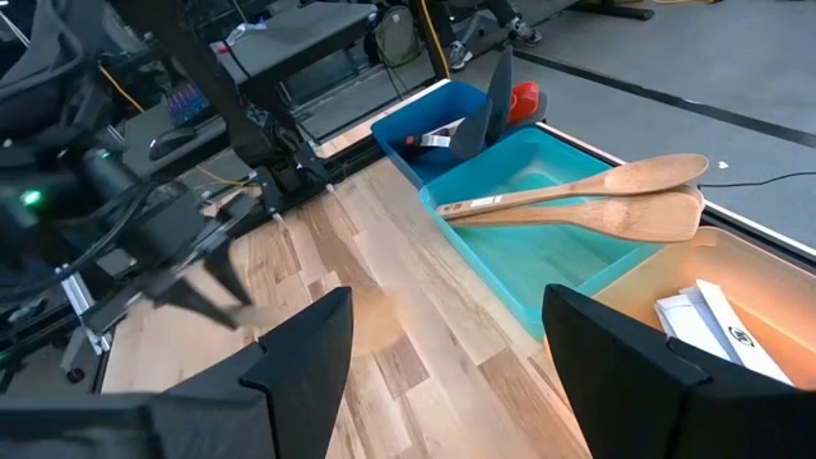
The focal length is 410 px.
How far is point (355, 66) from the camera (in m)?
3.518
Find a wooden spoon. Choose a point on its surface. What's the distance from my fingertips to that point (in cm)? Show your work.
Where the fingertips would meet: at (456, 301), depth ≈ 10.9 cm
Wooden spoon: at (655, 174), depth ≈ 38.3 cm
Ahead = object depth − fingertip depth = 38.3 − 10.9 = 27.4 cm
Right of the fingertips ≈ 21.3 cm
Down from the fingertips ≈ -7.2 cm
Total distance = √(ahead² + right² + down²) = √(27.4² + 21.3² + (-7.2)²) = 35.4 cm
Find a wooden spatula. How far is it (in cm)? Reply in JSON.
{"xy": [655, 217], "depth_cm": 36.6}
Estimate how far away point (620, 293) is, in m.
0.356
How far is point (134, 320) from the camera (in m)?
0.656
